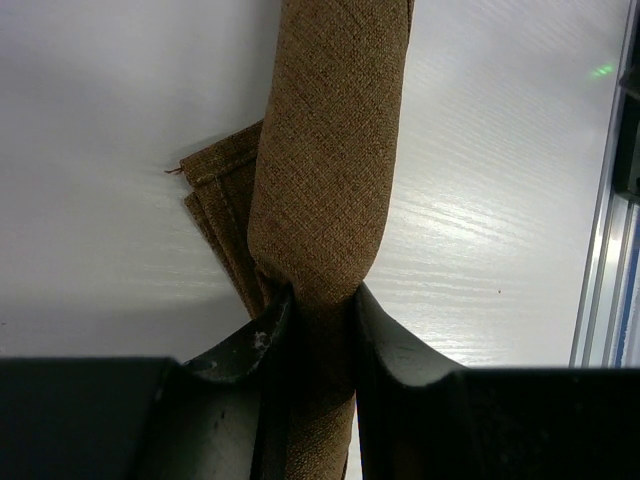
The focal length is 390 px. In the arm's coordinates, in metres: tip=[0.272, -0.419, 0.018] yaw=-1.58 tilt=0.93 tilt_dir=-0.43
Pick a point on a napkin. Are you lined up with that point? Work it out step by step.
Napkin: at (331, 150)
Spot straight below the gripper: (307, 286)
Gap right in the image ≈ -0.009 m (measured in the arm's xy plane; from this camera angle, the point appears right of the landing spot)
Gap up in the image ≈ 0.049 m
Image right, in the arm's axes = (cos(yaw), sin(yaw)) = (cos(-1.58), sin(-1.58)) = (-0.009, -1.000)
Image up, in the arm's axes = (-sin(yaw), cos(yaw)) = (1.000, -0.009)
Move = gap right × image right + gap up × image up = -0.009 × (-0.009, -1.000) + 0.049 × (1.000, -0.009) = (0.049, 0.009) m
Target = tip + move = (0.272, -0.419) + (0.049, 0.009) = (0.321, -0.410) m
Length of the move = √(0.049² + 0.009²) = 0.050 m
Lined up (within 0.02 m)? 0.050 ≥ 0.02, so no
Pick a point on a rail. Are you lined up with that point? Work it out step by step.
Rail: at (600, 250)
Spot straight below the gripper: (307, 286)
Gap right in the image ≈ 0.238 m
Gap up in the image ≈ 0.004 m
Image right, in the arm's axes = (cos(yaw), sin(yaw)) = (cos(-1.58), sin(-1.58)) = (-0.009, -1.000)
Image up, in the arm's axes = (-sin(yaw), cos(yaw)) = (1.000, -0.009)
Move = gap right × image right + gap up × image up = 0.238 × (-0.009, -1.000) + 0.004 × (1.000, -0.009) = (0.002, -0.238) m
Target = tip + move = (0.272, -0.419) + (0.002, -0.238) = (0.274, -0.657) m
Length of the move = √(0.002² + (-0.238)²) = 0.238 m
Lined up (within 0.02 m)? 0.238 ≥ 0.02, so no
